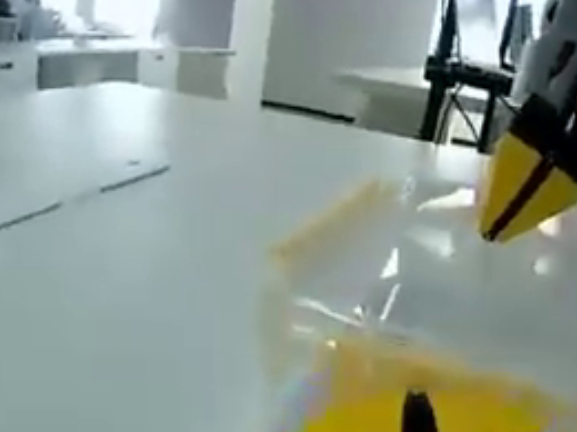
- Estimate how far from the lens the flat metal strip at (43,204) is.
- 39.2 centimeters from the camera.
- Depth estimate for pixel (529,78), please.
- 18.8 centimeters, roughly.
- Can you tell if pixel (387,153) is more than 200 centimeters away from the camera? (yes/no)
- no
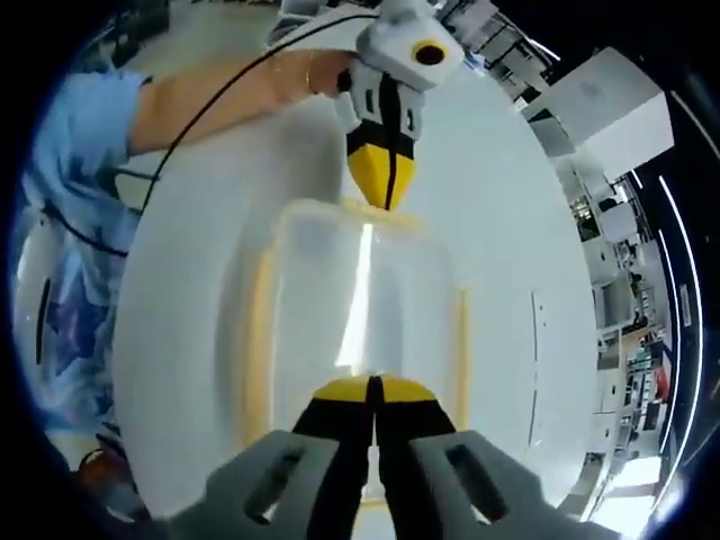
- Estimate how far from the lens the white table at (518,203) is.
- 44.5 centimeters from the camera.
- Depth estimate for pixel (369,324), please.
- 21.7 centimeters, roughly.
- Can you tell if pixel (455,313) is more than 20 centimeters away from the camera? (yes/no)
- yes
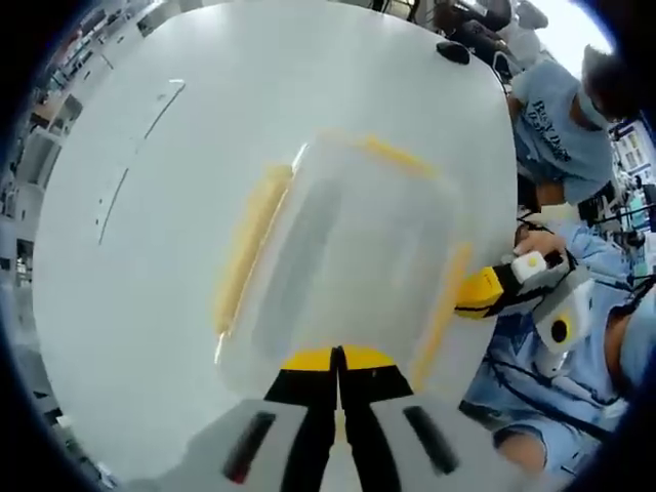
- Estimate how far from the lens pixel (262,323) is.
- 19.0 centimeters from the camera.
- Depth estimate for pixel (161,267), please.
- 18.6 centimeters, roughly.
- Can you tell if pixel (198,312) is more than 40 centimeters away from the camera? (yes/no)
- no
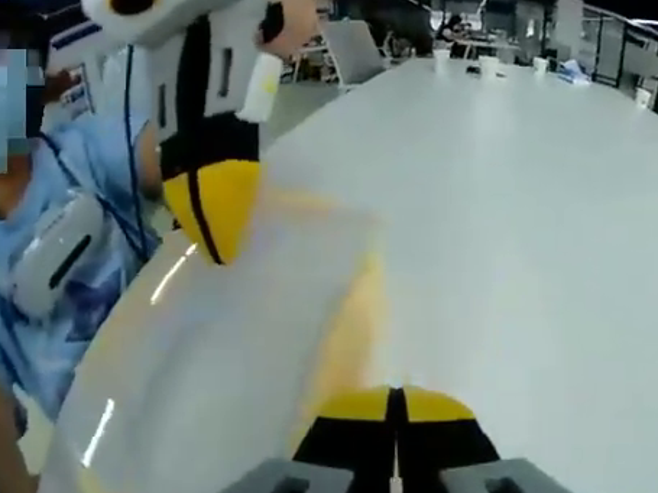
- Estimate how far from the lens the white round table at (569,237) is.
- 21.6 centimeters from the camera.
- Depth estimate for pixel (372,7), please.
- 377.7 centimeters, roughly.
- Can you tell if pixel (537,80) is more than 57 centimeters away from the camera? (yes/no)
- yes
